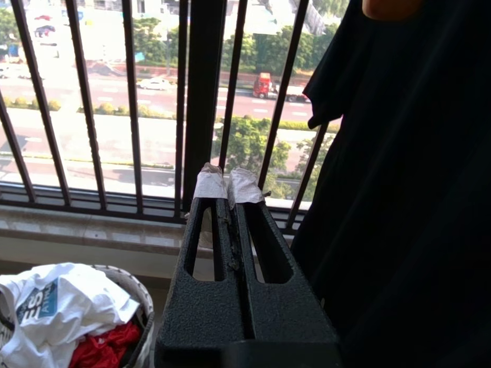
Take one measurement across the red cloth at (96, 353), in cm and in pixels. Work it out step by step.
Physical span ≈ 16.3 cm
Edge pixels: (70, 362), (136, 341)
Span in pixels = √((136 - 70)² + (362 - 341)²) = 69 px
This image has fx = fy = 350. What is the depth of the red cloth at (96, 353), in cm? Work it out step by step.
Distance = focal length × physical span / span in pixels = 350 × 16.3 / 69 = 82.7 cm
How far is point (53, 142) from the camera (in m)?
1.016
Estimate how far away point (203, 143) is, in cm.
101.4
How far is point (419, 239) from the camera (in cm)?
40.7
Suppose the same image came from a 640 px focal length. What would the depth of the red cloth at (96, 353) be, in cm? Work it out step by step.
Distance = focal length × physical span / span in pixels = 640 × 16.3 / 69 = 151.2 cm
